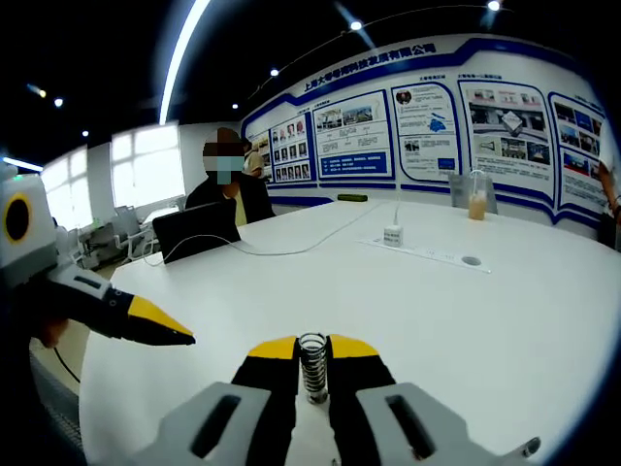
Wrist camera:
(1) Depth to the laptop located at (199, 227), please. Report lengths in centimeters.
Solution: about 46.5 cm
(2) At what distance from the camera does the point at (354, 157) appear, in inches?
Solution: about 93.5 in
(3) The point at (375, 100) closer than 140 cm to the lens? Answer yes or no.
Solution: no
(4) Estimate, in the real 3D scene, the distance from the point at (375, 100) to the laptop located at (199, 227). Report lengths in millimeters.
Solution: about 2331 mm
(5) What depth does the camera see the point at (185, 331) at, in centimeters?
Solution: about 10.1 cm
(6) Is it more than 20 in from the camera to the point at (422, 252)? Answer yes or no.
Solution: no
